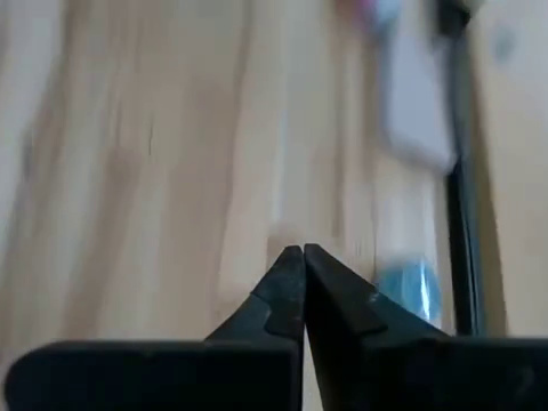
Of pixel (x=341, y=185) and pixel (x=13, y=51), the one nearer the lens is pixel (x=13, y=51).
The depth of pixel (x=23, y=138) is 0.204 m.
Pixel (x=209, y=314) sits 0.250 m from the camera.
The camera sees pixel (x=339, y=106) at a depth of 0.381 m.
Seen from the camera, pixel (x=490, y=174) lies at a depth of 0.521 m.
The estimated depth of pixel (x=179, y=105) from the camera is 0.269 m.
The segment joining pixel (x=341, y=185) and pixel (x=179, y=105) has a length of 0.170 m.
